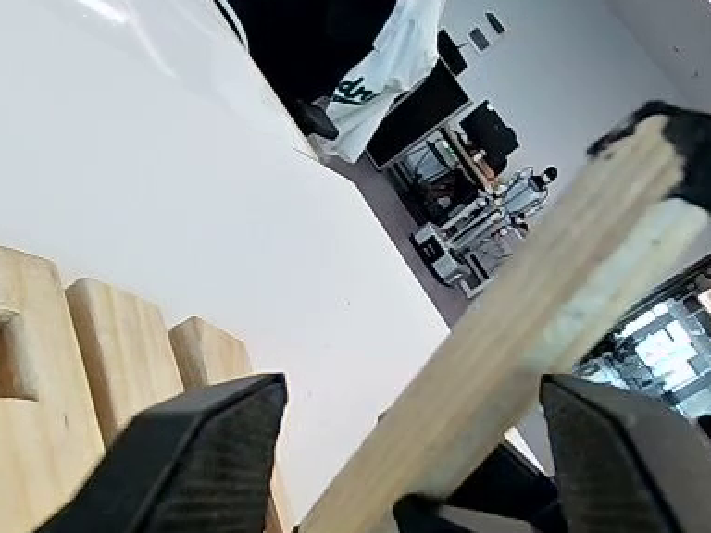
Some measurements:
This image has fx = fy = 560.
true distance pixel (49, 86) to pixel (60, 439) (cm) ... 26.4
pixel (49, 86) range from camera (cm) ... 37.4
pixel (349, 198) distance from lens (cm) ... 77.1
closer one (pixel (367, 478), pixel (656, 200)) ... pixel (656, 200)
